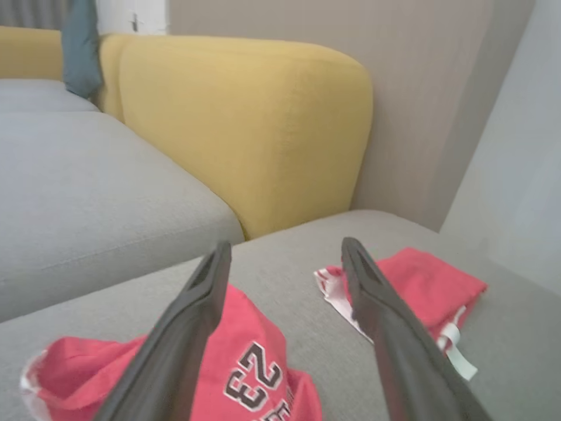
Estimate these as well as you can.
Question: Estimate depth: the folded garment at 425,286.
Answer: I'd estimate 355 millimeters.

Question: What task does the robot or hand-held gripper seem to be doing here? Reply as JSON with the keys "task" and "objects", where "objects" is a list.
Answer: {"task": "picking up or tidying clothes", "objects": ["red garment with a number", "red garment with white trim"]}

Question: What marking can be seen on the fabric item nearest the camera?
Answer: It has the number 23 printed in dark digits with a pale outline.

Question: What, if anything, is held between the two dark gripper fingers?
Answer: Nothing is held between the fingers, which are open and apart.

